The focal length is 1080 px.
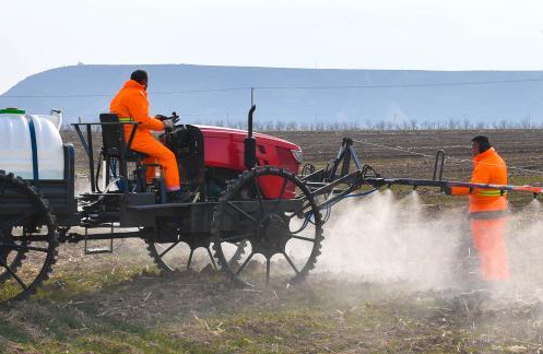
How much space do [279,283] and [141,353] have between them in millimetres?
3462

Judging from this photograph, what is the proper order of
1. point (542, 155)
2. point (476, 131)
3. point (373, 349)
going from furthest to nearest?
1. point (476, 131)
2. point (542, 155)
3. point (373, 349)

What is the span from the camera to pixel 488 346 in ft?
29.6

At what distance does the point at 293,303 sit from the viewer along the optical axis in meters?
11.2

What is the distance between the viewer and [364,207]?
57.5ft

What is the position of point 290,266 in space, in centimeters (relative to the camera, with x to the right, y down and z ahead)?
(23, 110, 1337)

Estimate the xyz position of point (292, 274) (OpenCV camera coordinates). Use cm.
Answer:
(25, 117, 1291)

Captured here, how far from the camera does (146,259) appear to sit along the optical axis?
14.3 metres

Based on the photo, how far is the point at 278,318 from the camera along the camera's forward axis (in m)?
10.3

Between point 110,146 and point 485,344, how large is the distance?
464 cm

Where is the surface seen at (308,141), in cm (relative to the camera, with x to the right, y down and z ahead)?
(167, -159, 4819)

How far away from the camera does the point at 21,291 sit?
38.7 feet

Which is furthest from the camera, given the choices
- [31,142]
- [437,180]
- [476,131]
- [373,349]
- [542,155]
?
[476,131]

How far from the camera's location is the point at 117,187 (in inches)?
467

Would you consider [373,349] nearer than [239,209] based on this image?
Yes

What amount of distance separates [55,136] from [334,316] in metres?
3.36

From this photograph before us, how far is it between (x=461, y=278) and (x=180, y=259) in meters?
3.59

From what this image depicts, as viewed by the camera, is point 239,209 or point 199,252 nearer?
point 239,209

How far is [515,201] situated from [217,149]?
10036 millimetres

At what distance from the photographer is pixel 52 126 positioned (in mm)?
11112

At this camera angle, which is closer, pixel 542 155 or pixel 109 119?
pixel 109 119

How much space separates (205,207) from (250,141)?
3.41 ft

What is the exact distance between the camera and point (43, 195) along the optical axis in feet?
35.9
